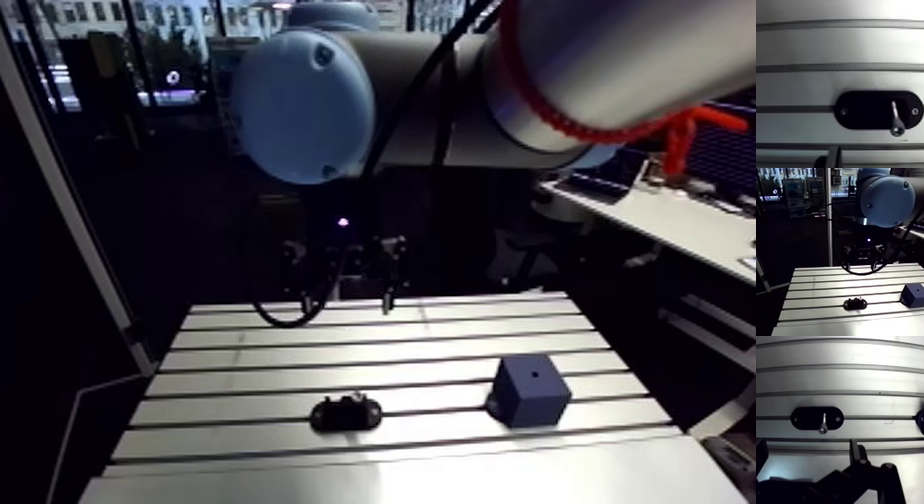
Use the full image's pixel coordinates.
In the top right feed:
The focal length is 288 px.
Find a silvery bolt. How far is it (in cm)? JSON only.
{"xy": [896, 119], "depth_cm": 29.7}
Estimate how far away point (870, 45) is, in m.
0.31
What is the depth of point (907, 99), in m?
0.33
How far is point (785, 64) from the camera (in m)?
0.32
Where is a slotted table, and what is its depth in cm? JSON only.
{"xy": [845, 44], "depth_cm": 31.2}
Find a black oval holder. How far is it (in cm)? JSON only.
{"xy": [868, 110], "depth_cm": 32.3}
